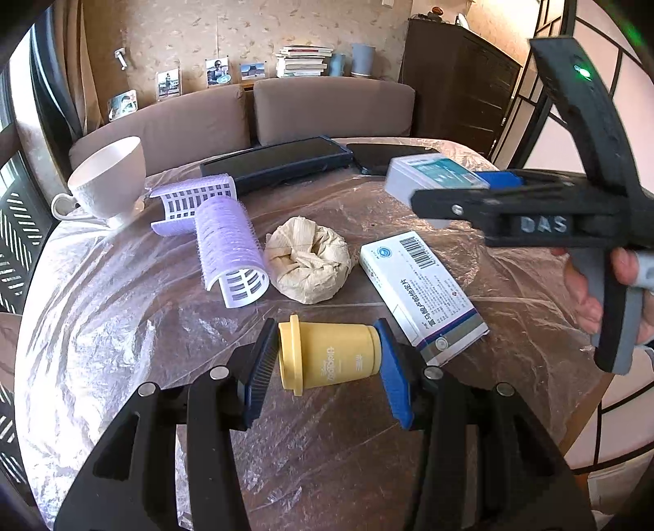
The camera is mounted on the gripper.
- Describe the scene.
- A round table under a shiny plastic cover holds a white mug, purple hair rollers, a crumpled beige bundle, small boxes and dark flat objects. Black gripper jaws with blue pads are around a yellow cup in front, while a hand at the right holds another black gripper with a small box in it. Behind the table are a brown padded seat, some photos, a stack of books or papers and a dark chest of drawers.
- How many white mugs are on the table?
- One
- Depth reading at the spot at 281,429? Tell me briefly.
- Looks like 11.0 cm.
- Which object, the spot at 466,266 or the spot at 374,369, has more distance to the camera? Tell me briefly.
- The spot at 466,266 is deeper.
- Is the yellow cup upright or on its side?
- On its side
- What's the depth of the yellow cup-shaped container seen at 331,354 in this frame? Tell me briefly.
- Around 9.4 cm.
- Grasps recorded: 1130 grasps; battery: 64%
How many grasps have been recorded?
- 1130 grasps have been recorded.
